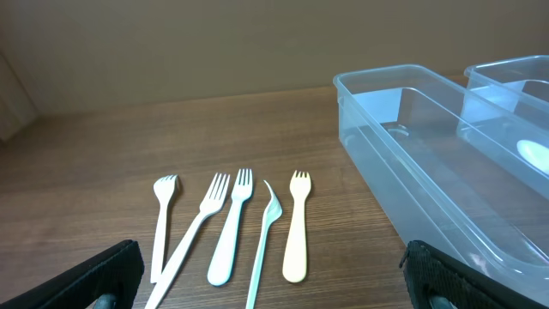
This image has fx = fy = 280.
the surface at (x=110, y=20) compared to the surface at (x=442, y=106), nearer: the surface at (x=442, y=106)
the surface at (x=192, y=61) vs the surface at (x=154, y=149) nearer: the surface at (x=154, y=149)
sensor-to-surface at (x=420, y=221) distance: 24 centimeters
the surface at (x=79, y=127) depth: 55 centimeters
distance camera to the surface at (x=471, y=132): 34 centimeters
measured distance the surface at (x=79, y=127) to the surface at (x=154, y=149): 22 centimeters
